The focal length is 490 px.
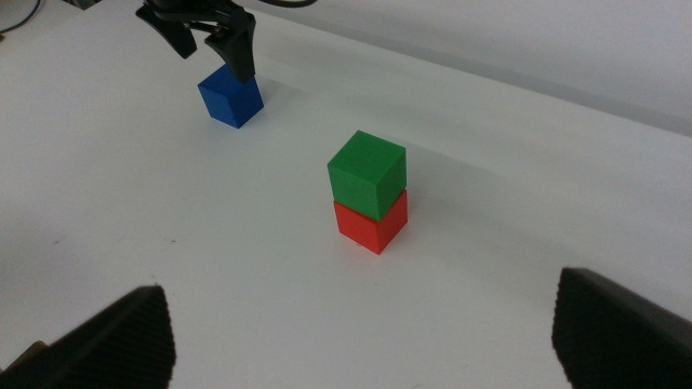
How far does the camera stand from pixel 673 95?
58.0 centimetres

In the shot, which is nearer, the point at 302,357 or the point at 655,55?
the point at 302,357

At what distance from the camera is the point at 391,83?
2.097 feet

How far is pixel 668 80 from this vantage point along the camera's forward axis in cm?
57.2

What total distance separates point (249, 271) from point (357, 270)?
106 millimetres

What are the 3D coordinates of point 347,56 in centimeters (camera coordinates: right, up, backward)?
(1.2, 19.7, -68.6)

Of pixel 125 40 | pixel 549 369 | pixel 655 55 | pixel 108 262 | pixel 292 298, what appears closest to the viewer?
pixel 549 369

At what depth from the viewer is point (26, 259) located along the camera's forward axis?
514 mm

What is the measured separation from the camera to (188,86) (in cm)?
67.9

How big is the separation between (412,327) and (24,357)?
0.35 meters

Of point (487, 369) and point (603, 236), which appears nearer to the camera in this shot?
point (487, 369)

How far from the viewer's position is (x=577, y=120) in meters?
0.56

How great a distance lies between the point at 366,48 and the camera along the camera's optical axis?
0.70 meters

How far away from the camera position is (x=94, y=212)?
1.794 ft

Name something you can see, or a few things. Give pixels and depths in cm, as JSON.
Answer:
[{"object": "red cube", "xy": [369, 225], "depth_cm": 44.4}, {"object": "green cube", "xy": [368, 172], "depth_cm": 40.3}]

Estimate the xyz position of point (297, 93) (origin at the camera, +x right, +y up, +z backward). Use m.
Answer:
(-0.054, 0.137, -0.645)

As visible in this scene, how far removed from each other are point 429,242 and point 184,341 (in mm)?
244

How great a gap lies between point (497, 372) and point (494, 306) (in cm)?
5.7
